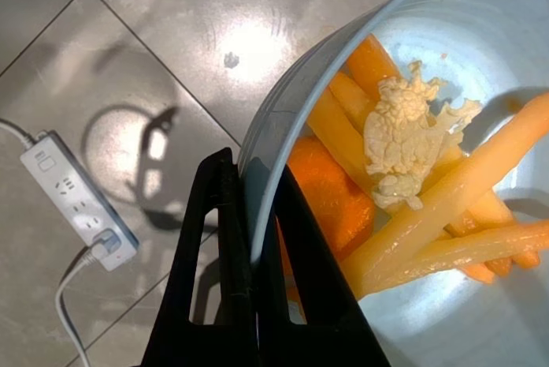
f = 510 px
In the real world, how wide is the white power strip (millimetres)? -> 61
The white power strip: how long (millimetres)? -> 209
